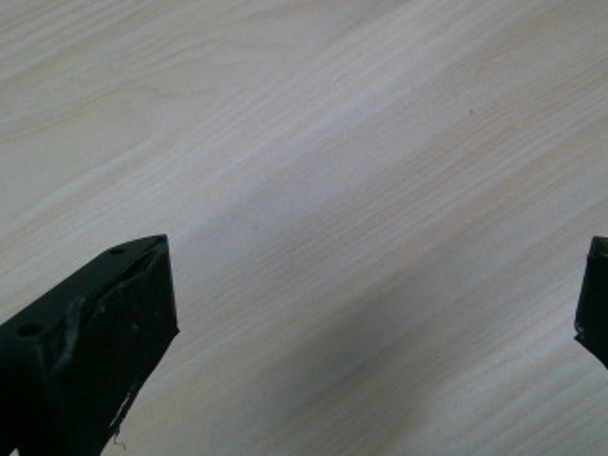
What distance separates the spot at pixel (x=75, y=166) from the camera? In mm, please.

182

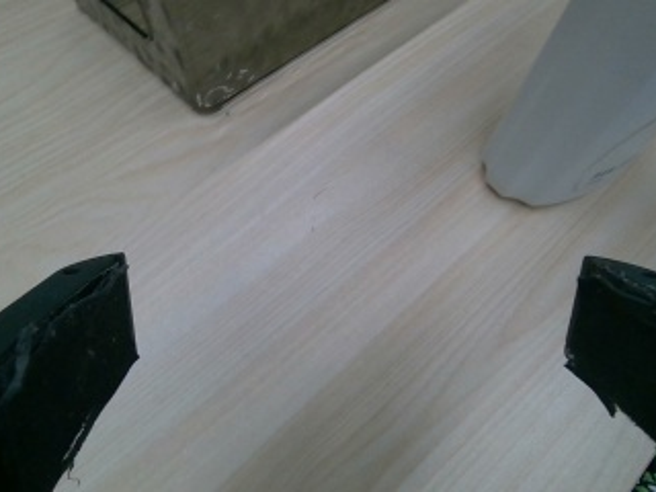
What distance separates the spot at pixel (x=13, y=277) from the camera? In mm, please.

205

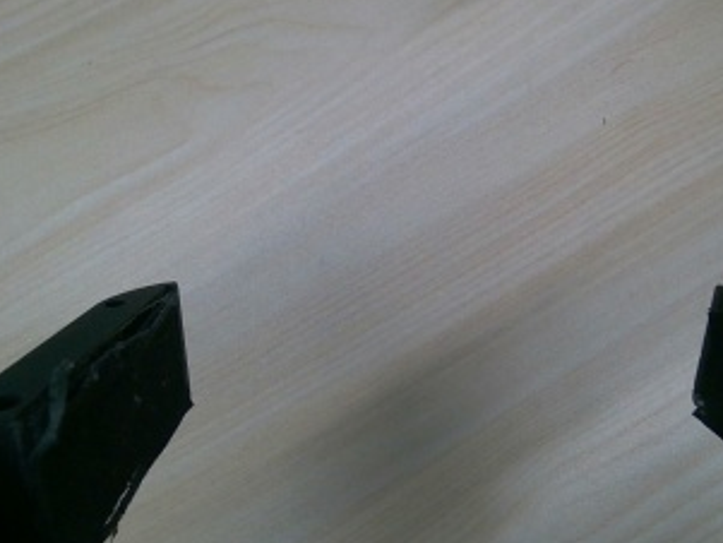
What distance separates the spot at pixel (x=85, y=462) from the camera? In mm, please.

69

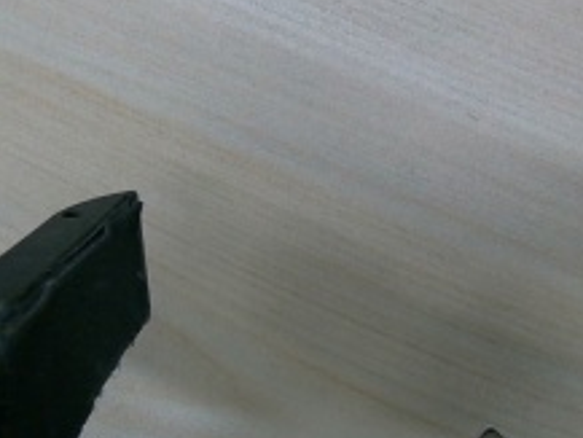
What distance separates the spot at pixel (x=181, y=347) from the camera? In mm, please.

126

